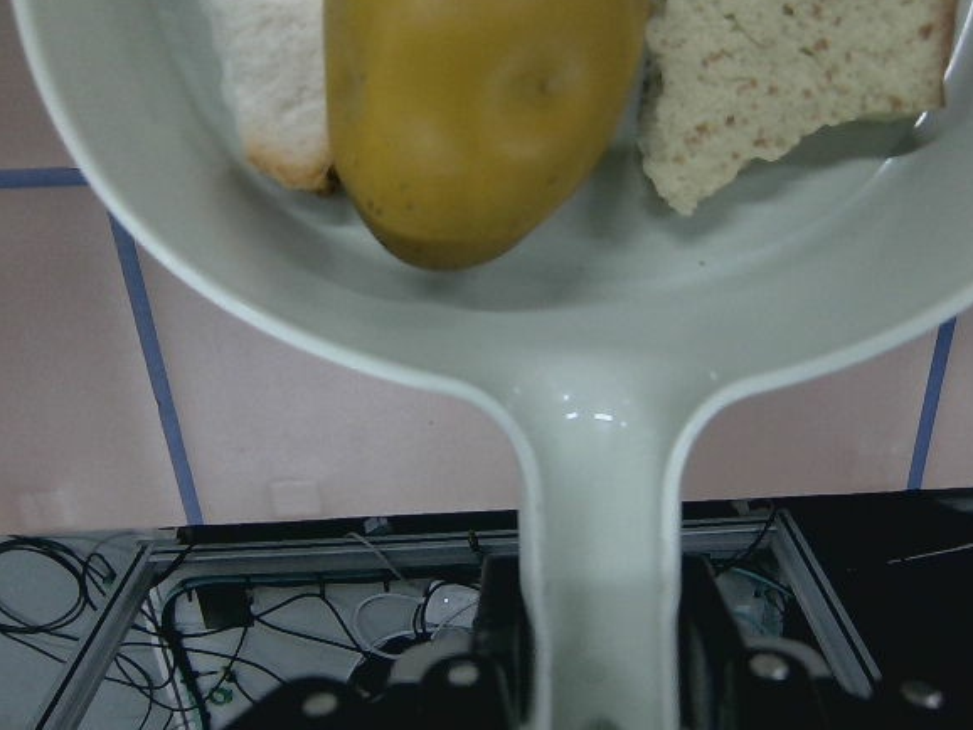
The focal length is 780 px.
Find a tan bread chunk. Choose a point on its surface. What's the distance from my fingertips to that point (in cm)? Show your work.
Where the fingertips would meet: at (596, 608), depth ~ 16.0 cm
Tan bread chunk: at (792, 27), depth ~ 17.0 cm
Ahead = object depth - fingertip depth = 17.0 - 16.0 = 1.0 cm
Right of the fingertips ~ 4.3 cm
Down from the fingertips ~ -12.2 cm
Distance = sqrt(ahead**2 + right**2 + down**2) = sqrt(1.0**2 + 4.3**2 + (-12.2)**2) = 13.0 cm
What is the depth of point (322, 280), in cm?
16.8
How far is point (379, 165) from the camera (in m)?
0.129
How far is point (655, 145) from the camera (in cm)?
17.7
